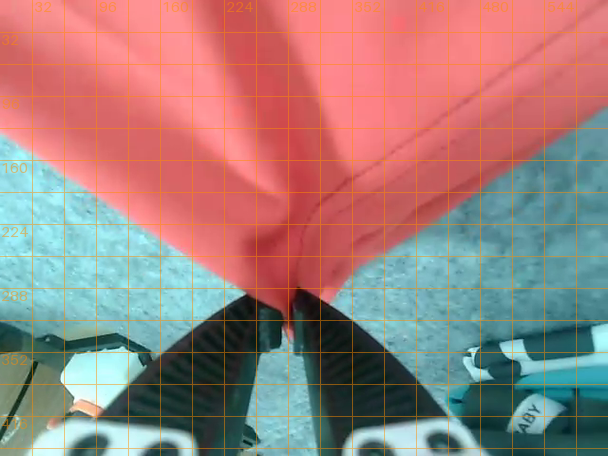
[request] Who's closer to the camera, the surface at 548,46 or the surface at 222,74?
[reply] The surface at 548,46
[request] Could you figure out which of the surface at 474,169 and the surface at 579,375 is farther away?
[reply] The surface at 579,375
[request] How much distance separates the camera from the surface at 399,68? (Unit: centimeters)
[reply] Roughly 9.6 cm
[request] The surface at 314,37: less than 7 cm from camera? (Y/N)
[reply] N
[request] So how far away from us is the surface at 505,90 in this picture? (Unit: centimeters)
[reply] Roughly 9.3 cm
